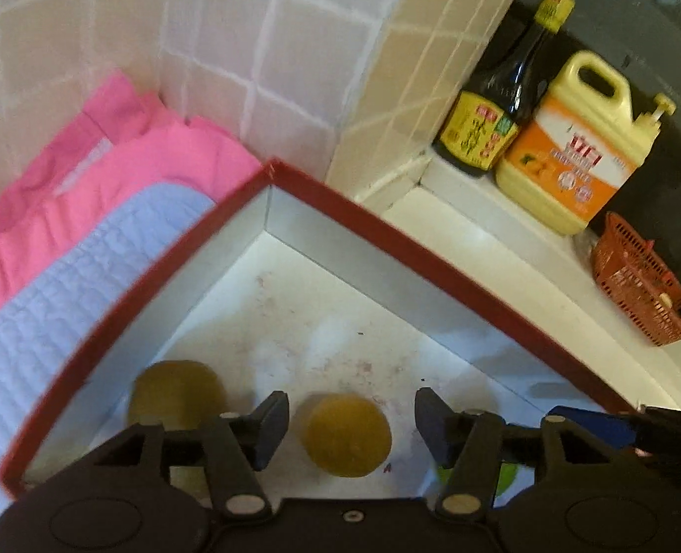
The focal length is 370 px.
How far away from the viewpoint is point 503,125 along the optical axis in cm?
37.4

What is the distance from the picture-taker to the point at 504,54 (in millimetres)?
345

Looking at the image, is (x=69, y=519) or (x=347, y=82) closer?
(x=69, y=519)

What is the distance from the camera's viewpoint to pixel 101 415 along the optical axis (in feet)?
0.510

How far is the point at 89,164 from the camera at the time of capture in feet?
0.766

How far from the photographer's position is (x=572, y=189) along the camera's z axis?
382 millimetres

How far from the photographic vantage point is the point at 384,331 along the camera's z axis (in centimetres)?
24.1

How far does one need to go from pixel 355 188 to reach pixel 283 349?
0.535 feet

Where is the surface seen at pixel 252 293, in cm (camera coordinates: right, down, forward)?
(-5.5, 1.1, 23.0)

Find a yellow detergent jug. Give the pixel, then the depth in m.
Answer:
(578, 146), 0.348 m

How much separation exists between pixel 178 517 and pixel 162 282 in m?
0.135

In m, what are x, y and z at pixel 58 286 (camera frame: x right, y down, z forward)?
(-0.194, 0.002, 0.199)

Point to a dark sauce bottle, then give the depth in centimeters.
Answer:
(499, 101), 36.3 centimeters

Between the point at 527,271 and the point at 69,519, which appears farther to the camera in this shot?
the point at 527,271

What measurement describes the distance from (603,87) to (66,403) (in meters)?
0.549

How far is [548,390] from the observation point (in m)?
0.222

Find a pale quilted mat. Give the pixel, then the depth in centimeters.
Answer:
[54, 284], 19.9 centimeters

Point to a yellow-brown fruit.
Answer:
[346, 435]

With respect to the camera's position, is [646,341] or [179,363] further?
[646,341]

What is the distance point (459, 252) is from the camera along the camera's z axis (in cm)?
40.8

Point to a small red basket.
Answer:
(643, 284)

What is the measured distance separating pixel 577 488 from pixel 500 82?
42.7 cm

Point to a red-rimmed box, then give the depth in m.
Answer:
(401, 239), 0.205 m
